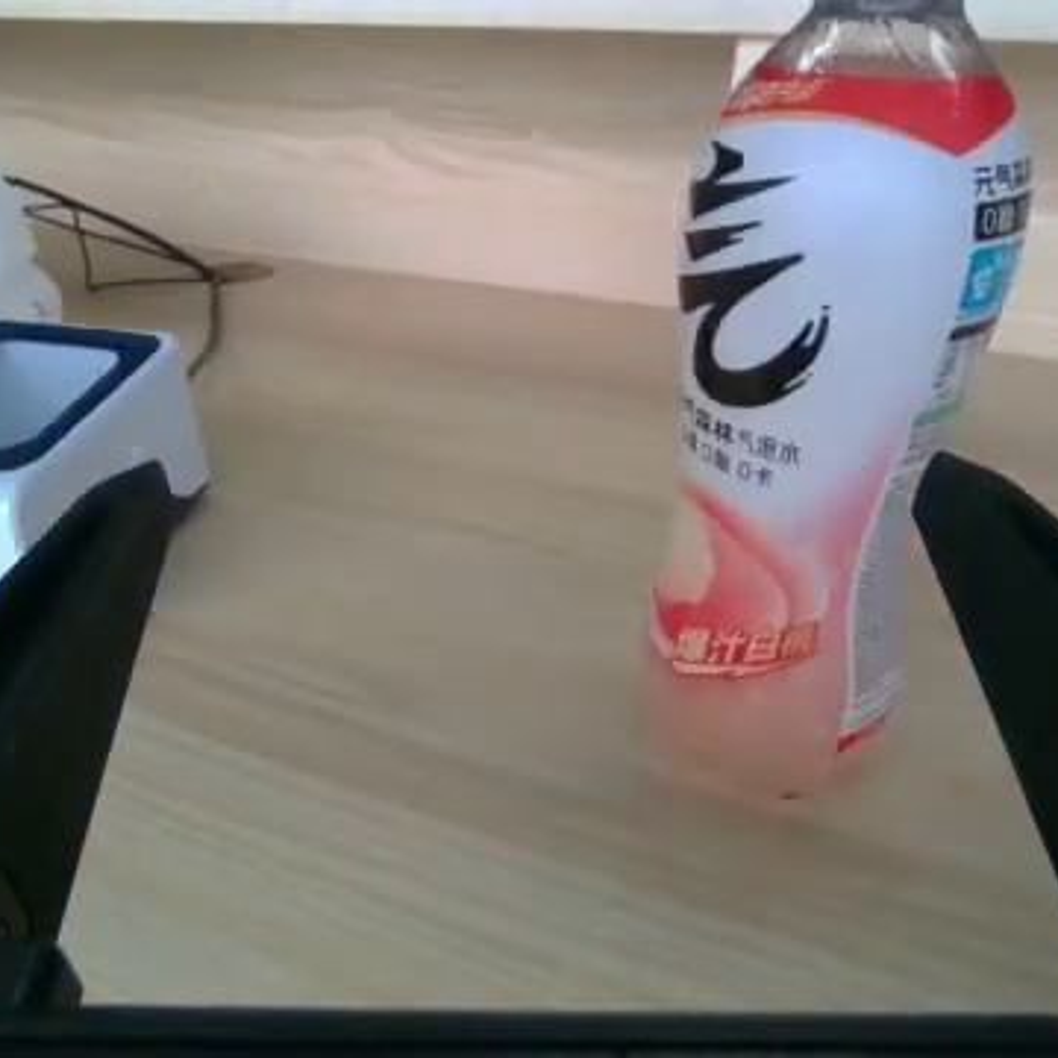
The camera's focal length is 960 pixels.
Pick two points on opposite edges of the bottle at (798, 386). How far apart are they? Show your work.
Actual span ~ 5.6 cm
Edge pixels: (684, 358), (946, 423)
Span in pixels = sqrt((946 - 684)**2 + (423 - 358)**2) = 270 px
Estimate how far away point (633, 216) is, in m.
0.568
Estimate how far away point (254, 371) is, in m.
0.522
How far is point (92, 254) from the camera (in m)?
0.700
